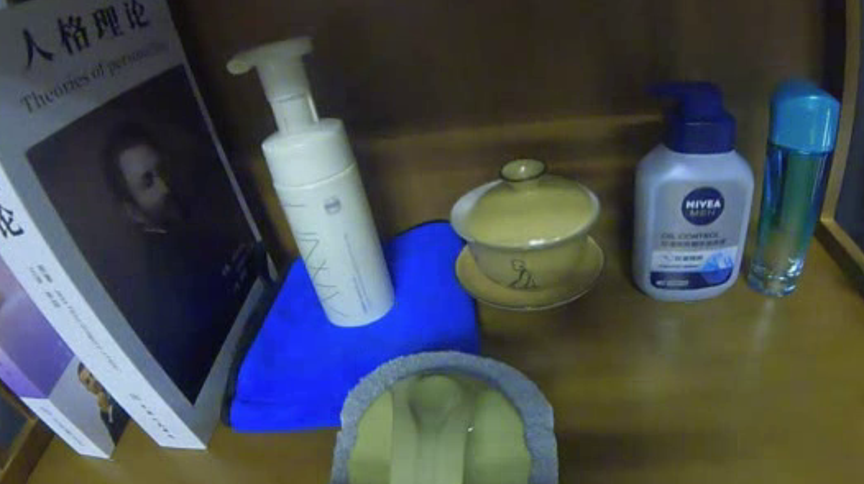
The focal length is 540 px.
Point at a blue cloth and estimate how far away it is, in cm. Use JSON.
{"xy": [309, 360], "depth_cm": 27.1}
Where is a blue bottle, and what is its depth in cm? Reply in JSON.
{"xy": [805, 110], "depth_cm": 18.9}
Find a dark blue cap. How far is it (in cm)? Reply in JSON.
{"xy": [703, 127], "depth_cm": 21.3}
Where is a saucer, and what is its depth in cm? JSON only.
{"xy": [513, 299], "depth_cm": 29.5}
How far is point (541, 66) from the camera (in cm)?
27.6
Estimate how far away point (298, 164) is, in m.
0.235
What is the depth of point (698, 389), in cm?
23.8
